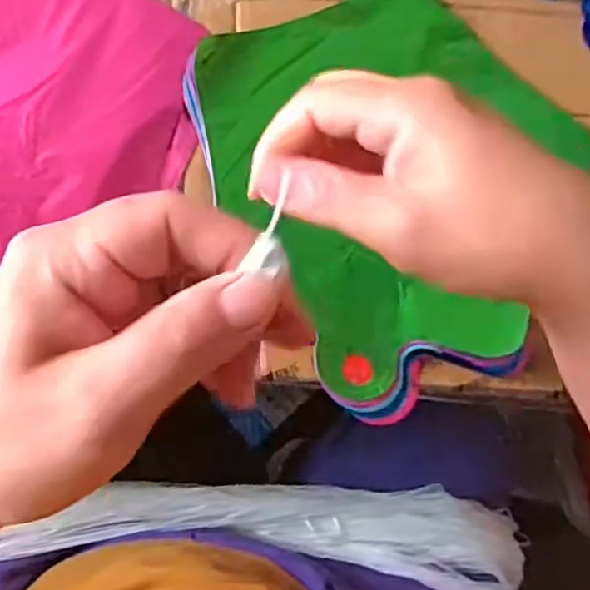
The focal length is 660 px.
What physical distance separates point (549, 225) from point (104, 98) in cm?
26.2

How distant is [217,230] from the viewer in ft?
0.58

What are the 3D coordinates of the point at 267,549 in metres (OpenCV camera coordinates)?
(-0.027, 0.181, 0.504)

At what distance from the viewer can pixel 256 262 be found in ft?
0.57

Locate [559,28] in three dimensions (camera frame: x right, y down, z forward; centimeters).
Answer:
(16.4, -17.6, 46.7)

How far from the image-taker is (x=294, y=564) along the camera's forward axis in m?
0.49

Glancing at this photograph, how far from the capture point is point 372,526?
0.55 m

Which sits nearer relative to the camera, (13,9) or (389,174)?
(389,174)

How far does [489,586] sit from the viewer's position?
1.867 ft

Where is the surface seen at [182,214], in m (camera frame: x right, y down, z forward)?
(-0.031, -0.022, 0.173)

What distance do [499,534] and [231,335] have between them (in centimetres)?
49.8

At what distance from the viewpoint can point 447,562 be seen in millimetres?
557

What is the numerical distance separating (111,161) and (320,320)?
0.15 m

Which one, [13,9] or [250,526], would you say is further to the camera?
[250,526]

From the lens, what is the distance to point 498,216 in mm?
221

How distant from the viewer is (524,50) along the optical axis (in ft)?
1.52

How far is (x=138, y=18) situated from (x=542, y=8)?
26.5cm

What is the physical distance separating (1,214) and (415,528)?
15.68 inches

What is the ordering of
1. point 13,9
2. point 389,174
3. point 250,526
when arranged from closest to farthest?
point 389,174
point 13,9
point 250,526

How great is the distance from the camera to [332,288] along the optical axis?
37.6 cm

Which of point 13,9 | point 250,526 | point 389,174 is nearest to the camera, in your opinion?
point 389,174
